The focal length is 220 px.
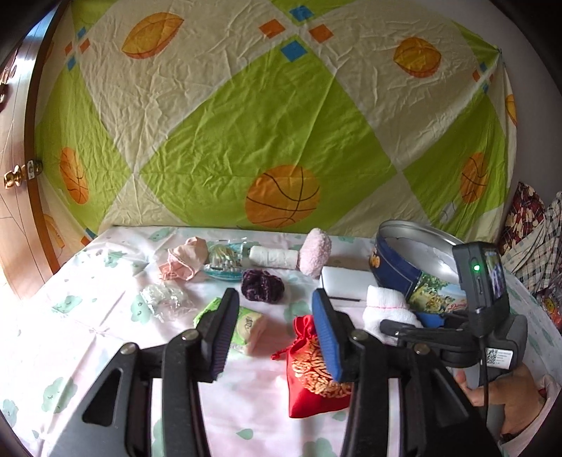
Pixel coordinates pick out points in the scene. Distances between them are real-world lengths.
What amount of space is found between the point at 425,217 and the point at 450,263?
0.145 m

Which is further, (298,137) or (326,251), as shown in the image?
(298,137)

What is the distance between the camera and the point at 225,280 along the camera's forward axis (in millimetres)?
320

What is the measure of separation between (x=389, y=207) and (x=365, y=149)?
0.167 m

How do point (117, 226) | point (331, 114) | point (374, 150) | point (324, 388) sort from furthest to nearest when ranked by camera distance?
point (117, 226)
point (374, 150)
point (331, 114)
point (324, 388)

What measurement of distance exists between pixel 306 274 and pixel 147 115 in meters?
0.424

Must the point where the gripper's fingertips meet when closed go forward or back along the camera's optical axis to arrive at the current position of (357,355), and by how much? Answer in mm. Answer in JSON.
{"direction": "back", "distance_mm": 61}

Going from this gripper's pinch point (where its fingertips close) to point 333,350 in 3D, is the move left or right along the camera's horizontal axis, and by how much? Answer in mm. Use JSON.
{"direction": "right", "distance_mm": 23}

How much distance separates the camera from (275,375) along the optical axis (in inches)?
7.28

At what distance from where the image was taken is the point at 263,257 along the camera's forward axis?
0.350 meters

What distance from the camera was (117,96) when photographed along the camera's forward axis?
282mm

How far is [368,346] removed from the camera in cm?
6.9

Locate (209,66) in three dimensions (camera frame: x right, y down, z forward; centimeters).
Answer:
(-11.9, -31.5, 28.1)

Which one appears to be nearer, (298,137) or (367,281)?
(367,281)

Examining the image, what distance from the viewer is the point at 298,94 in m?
0.316

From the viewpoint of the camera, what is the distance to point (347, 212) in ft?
1.512

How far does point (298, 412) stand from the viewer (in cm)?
12.6

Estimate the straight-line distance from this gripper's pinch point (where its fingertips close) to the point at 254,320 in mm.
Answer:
106

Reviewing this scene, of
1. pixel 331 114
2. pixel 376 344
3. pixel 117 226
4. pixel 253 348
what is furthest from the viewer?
pixel 117 226

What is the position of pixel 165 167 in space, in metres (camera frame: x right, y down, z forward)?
(-0.216, -0.144, 0.371)

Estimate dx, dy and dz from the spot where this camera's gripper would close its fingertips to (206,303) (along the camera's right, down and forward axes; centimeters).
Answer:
(-9.2, 5.1, 14.2)

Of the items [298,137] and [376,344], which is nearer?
[376,344]

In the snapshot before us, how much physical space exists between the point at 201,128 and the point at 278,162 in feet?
0.521

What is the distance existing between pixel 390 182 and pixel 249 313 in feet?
1.315

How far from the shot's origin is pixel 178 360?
6.0 cm

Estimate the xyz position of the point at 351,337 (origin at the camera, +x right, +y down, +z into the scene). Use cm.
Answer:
(3.1, 3.9, 7.6)

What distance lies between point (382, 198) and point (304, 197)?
0.626 ft
